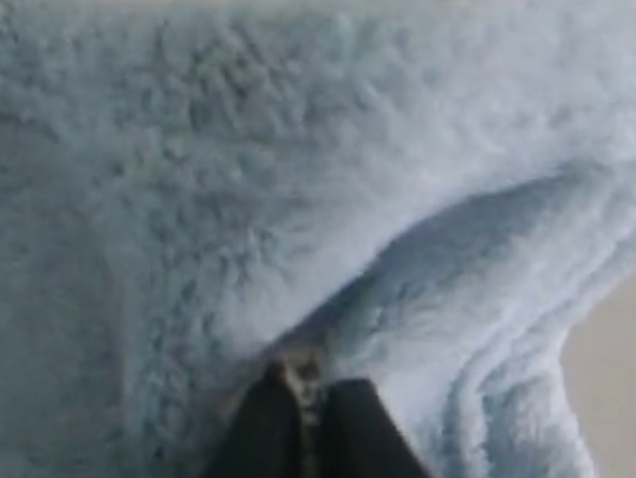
Operator: Give me the depth of pixel column 49, row 166.
Robot: 0.14m
Operator: What is the distance between pixel column 378, row 288 and pixel column 87, row 419, measured point to point?
Robot: 0.04m
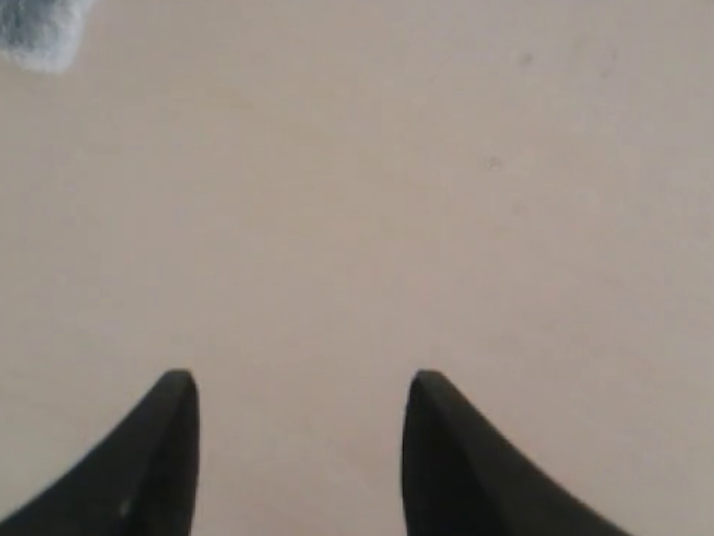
Operator: Give me the depth of pixel column 397, row 115.
Robot: 0.23m
Operator: What is the distance between pixel column 522, row 34 and pixel column 467, row 526, measured point to point?
Robot: 0.18m
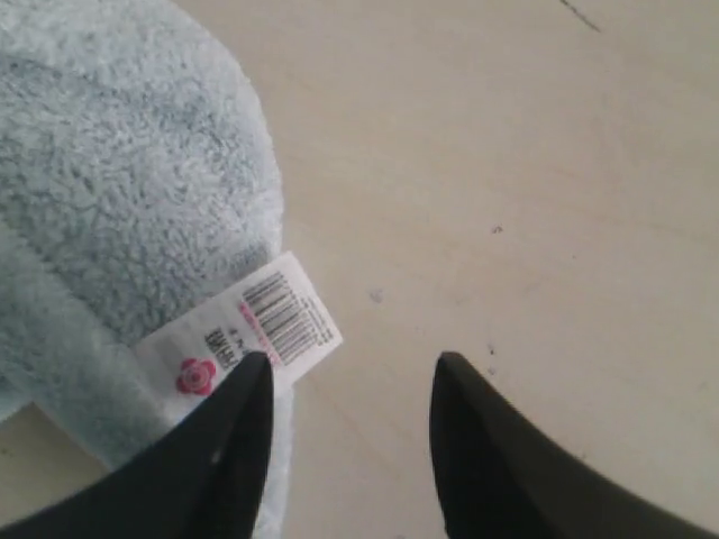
Operator: Give me the depth of pixel column 629, row 125.
Robot: 0.17m
Operator: What is the distance between pixel column 121, row 473 and pixel column 351, row 56, measured point to point?
Robot: 0.14m
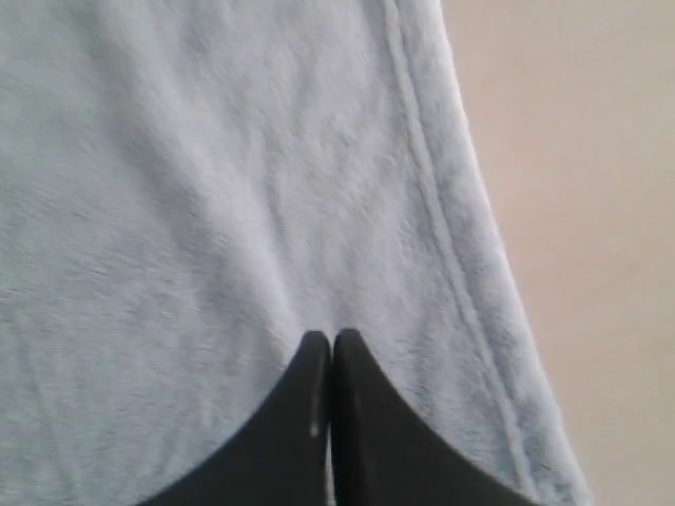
Operator: Give me the depth of pixel column 223, row 157.
Robot: 0.20m
Operator: What is the distance between pixel column 223, row 157 and pixel column 121, row 181, measured point to point?
Robot: 0.04m
